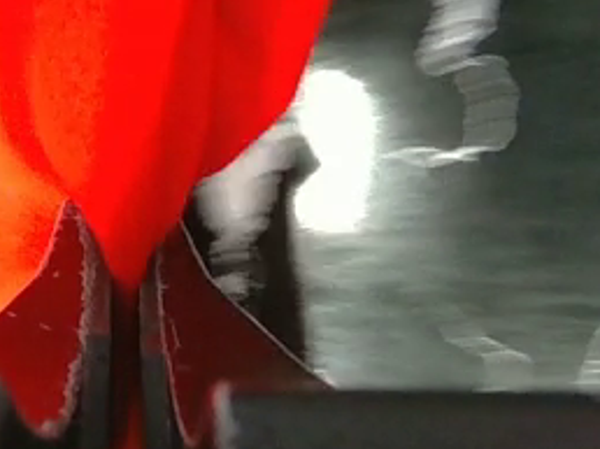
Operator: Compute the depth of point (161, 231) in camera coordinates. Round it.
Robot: 13 centimeters from the camera.
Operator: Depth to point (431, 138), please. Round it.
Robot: About 18 centimeters from the camera.
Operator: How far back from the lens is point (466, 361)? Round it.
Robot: 21 centimeters, roughly.
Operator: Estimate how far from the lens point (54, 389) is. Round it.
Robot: Its depth is about 8 centimeters.
